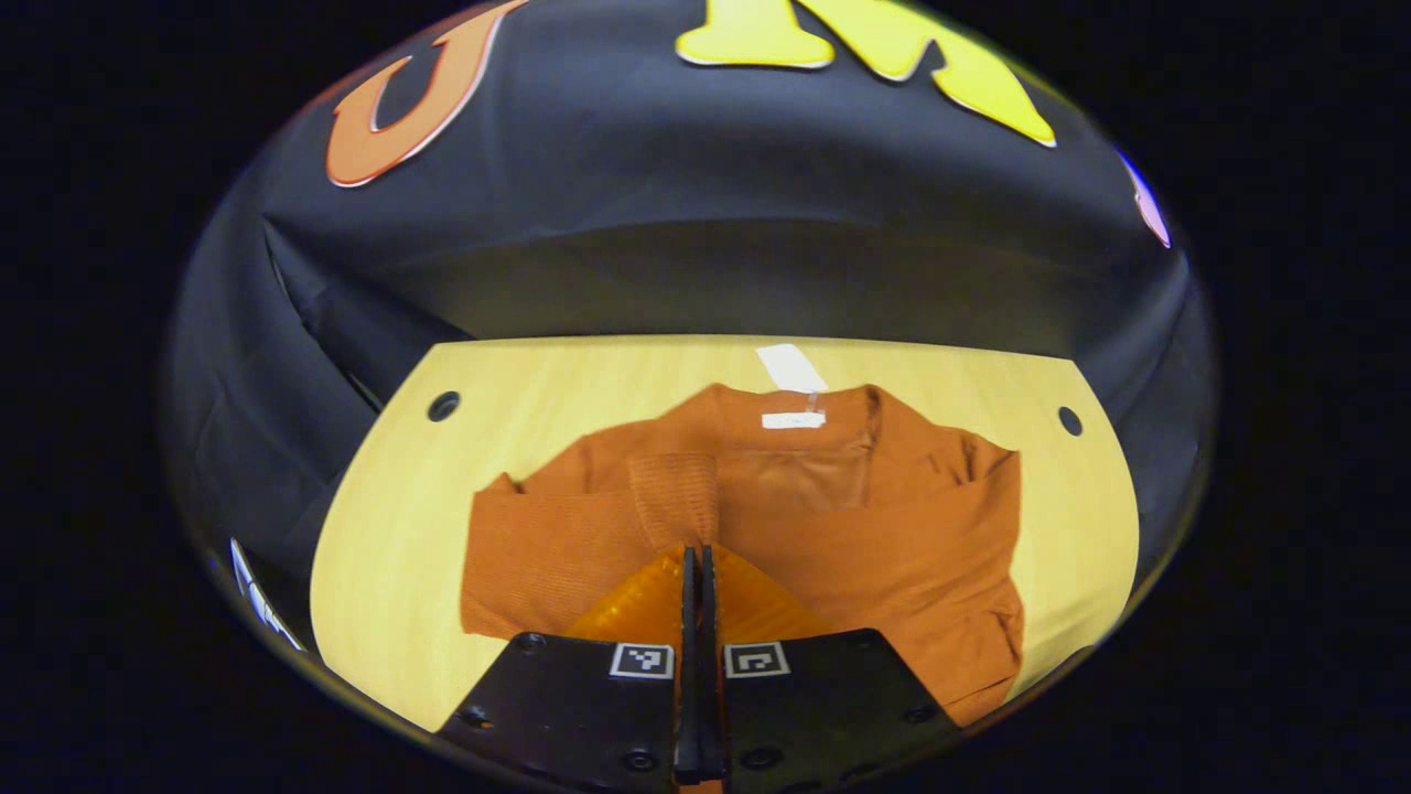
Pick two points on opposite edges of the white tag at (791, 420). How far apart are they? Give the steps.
Real span ≈ 5.8 cm
Opposite edges: (762, 420), (825, 420)
Span in pixels = 825 - 762 = 63 px
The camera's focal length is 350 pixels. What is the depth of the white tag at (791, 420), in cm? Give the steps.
Depth = focal length * real span / span in pixels = 350 * 5.8 / 63 = 32.2 cm
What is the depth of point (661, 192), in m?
0.23
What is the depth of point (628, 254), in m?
0.29
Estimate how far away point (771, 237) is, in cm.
26.3
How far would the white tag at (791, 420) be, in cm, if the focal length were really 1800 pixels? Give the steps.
Depth = focal length * real span / span in pixels = 1800 * 5.8 / 63 = 165.7 cm
